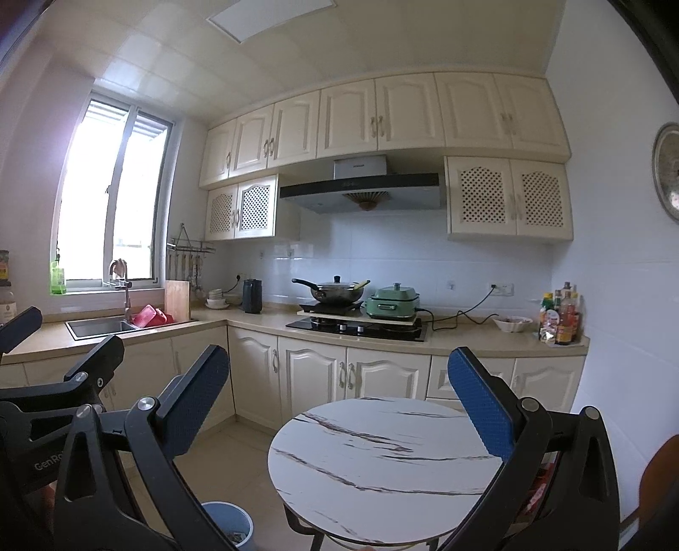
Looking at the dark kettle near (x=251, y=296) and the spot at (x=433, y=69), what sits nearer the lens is the spot at (x=433, y=69).
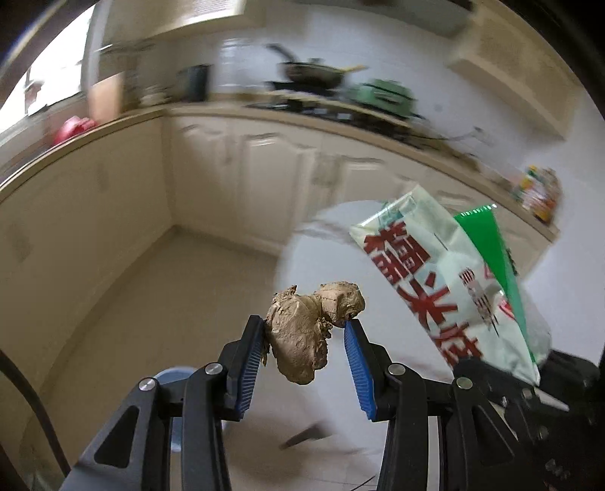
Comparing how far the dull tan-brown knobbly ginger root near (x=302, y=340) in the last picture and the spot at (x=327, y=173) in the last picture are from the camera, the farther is the spot at (x=327, y=173) in the last picture.
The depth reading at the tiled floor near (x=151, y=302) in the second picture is 3.1 feet.
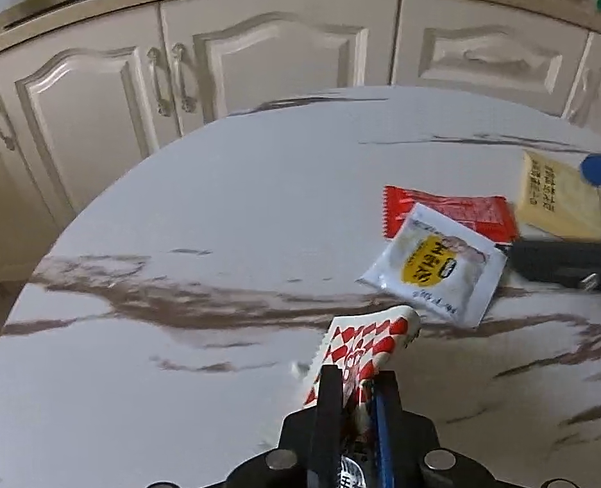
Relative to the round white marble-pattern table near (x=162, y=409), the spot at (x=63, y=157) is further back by 2.1 feet.
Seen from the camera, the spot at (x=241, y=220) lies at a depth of 0.7 feet.
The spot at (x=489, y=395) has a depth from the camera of 0.5 feet.
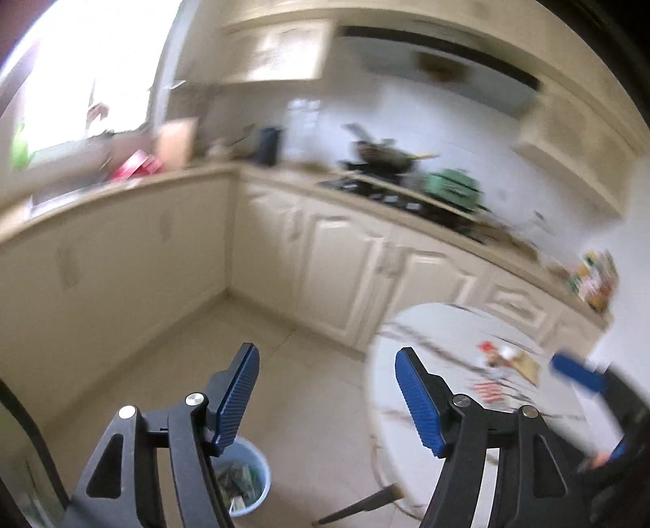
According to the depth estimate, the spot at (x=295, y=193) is 3.7 feet from the camera.
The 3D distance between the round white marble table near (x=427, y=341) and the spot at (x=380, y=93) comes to 5.0 feet.
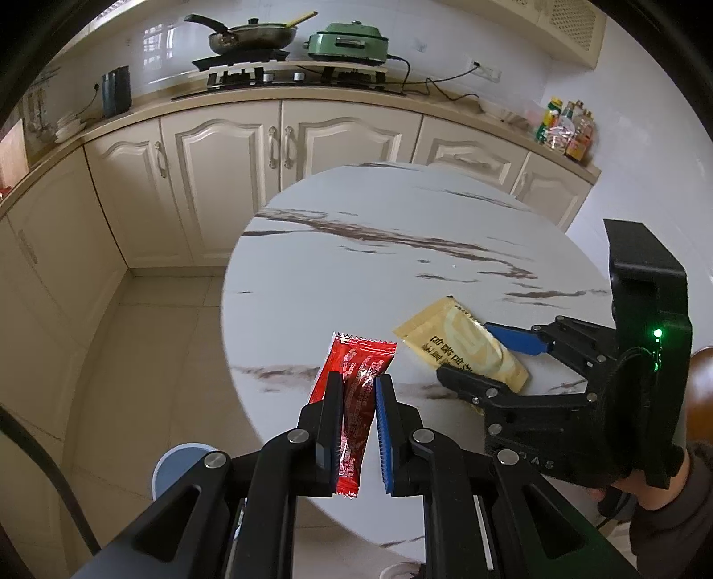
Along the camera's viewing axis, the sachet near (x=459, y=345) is 0.7 feet out.
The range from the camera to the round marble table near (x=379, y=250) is 0.9 feet.
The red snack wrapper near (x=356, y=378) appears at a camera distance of 0.4 feet.
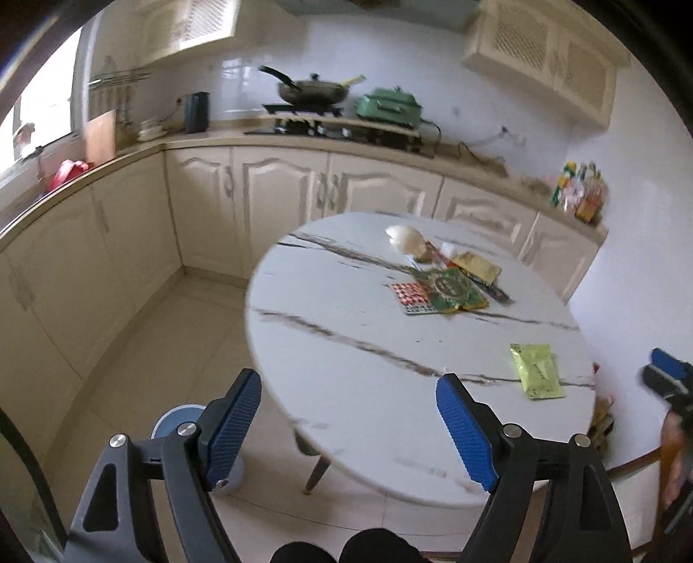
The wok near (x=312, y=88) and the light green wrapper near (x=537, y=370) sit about 3.9 feet from each other.
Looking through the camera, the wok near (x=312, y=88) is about 2.8 feet away.
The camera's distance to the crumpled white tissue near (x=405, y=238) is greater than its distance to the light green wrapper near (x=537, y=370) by 0.5 feet.
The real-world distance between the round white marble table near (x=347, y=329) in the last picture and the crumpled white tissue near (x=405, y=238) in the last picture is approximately 0.7 feet.
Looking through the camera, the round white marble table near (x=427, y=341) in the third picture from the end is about 1.5 feet away.
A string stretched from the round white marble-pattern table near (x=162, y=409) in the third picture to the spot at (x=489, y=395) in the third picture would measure 0.4 feet.
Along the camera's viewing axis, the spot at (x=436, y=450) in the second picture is 0.4 feet out.
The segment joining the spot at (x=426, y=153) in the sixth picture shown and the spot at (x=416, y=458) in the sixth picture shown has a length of 3.7 feet.
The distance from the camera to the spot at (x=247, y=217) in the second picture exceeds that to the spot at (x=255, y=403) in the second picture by 1.1 feet.
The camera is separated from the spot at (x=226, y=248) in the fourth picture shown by 4.6 feet.
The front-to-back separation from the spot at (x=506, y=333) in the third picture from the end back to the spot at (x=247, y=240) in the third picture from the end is 2.7 feet.
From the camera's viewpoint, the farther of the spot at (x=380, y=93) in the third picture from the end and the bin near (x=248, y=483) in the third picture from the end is the spot at (x=380, y=93) in the third picture from the end.
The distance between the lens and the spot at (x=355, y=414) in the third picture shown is 0.3 feet.
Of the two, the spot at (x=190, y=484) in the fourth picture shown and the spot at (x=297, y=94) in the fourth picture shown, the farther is the spot at (x=297, y=94) in the fourth picture shown.
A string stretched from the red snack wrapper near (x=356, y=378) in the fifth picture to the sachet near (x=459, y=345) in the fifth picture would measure 0.4 feet.
